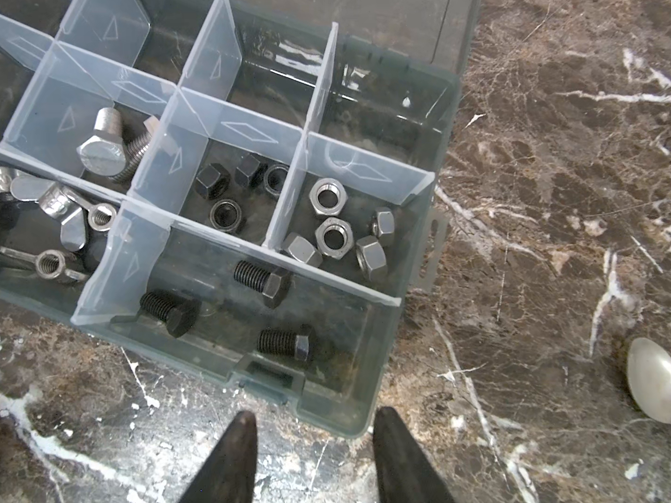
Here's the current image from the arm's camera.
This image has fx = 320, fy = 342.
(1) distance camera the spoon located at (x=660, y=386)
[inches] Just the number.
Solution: 8.2
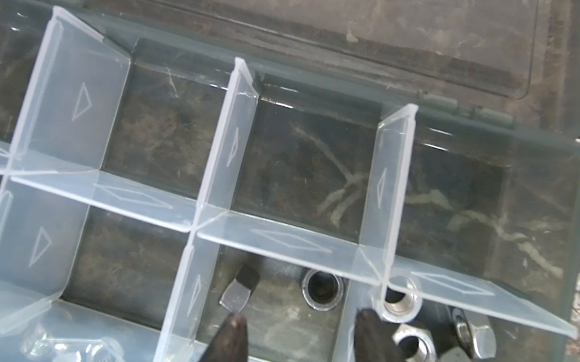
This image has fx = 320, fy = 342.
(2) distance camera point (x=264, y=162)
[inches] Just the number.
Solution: 7.0
